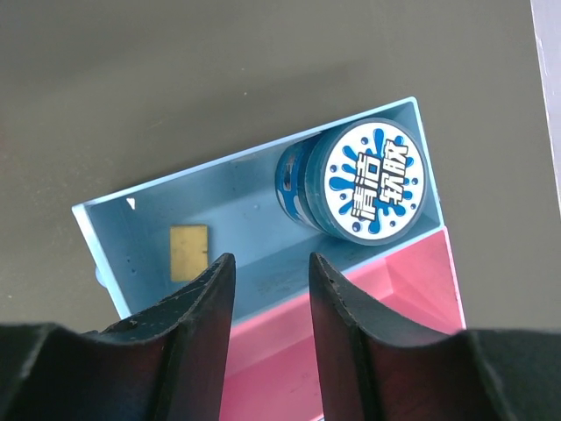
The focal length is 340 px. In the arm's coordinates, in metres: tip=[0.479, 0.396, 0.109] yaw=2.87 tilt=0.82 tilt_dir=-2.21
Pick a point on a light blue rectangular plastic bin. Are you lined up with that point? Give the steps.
Light blue rectangular plastic bin: pixel (237, 224)
Going straight down, the gripper lands at: (229, 230)
Gap right in the image ≈ 0.006 m
Gap up in the image ≈ 0.004 m
Image right, in the arm's axes = (cos(yaw), sin(yaw)) = (cos(2.87), sin(2.87)) = (-0.963, 0.268)
Image up, in the arm's axes = (-sin(yaw), cos(yaw)) = (-0.268, -0.963)
Move = gap right · image right + gap up · image up = 0.006 · (-0.963, 0.268) + 0.004 · (-0.268, -0.963) = (-0.007, -0.002) m
Goal = tip + move = (0.479, 0.396) + (-0.007, -0.002) = (0.472, 0.394) m
Distance to move = √((-0.007)² + (-0.002)²) = 0.007 m
Lined up (within 0.02 m)? 0.007 < 0.02, so yes
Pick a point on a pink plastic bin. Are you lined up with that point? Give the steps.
Pink plastic bin: pixel (412, 290)
Going straight down, the gripper lands at: (229, 230)
Gap right in the image ≈ 0.127 m
Gap up in the image ≈ -0.046 m
Image right, in the arm's axes = (cos(yaw), sin(yaw)) = (cos(2.87), sin(2.87)) = (-0.963, 0.268)
Image up, in the arm's axes = (-sin(yaw), cos(yaw)) = (-0.268, -0.963)
Move = gap right · image right + gap up · image up = 0.127 · (-0.963, 0.268) + (-0.046) · (-0.268, -0.963) = (-0.110, 0.078) m
Goal = tip + move = (0.479, 0.396) + (-0.110, 0.078) = (0.369, 0.474) m
Distance to move = √((-0.110)² + 0.078²) = 0.135 m
Lined up (within 0.02 m)? 0.135 ≥ 0.02, so no
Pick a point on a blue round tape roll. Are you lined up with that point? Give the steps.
Blue round tape roll: pixel (372, 180)
Going straight down, the gripper lands at: (229, 230)
Gap right in the image ≈ 0.056 m
Gap up in the image ≈ 0.034 m
Image right, in the arm's axes = (cos(yaw), sin(yaw)) = (cos(2.87), sin(2.87)) = (-0.963, 0.268)
Image up, in the arm's axes = (-sin(yaw), cos(yaw)) = (-0.268, -0.963)
Move = gap right · image right + gap up · image up = 0.056 · (-0.963, 0.268) + 0.034 · (-0.268, -0.963) = (-0.063, -0.018) m
Goal = tip + move = (0.479, 0.396) + (-0.063, -0.018) = (0.416, 0.378) m
Distance to move = √((-0.063)² + (-0.018)²) = 0.066 m
Lined up (within 0.02 m)? 0.066 ≥ 0.02, so no
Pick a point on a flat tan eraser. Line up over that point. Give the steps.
Flat tan eraser: pixel (188, 251)
Going straight down, the gripper lands at: (229, 230)
Gap right in the image ≈ -0.026 m
Gap up in the image ≈ -0.009 m
Image right, in the arm's axes = (cos(yaw), sin(yaw)) = (cos(2.87), sin(2.87)) = (-0.963, 0.268)
Image up, in the arm's axes = (-sin(yaw), cos(yaw)) = (-0.268, -0.963)
Move = gap right · image right + gap up · image up = -0.026 · (-0.963, 0.268) + (-0.009) · (-0.268, -0.963) = (0.027, 0.002) m
Goal = tip + move = (0.479, 0.396) + (0.027, 0.002) = (0.506, 0.398) m
Distance to move = √(0.027² + 0.002²) = 0.027 m
Already lined up (within 0.02 m)? 0.027 ≥ 0.02, so no
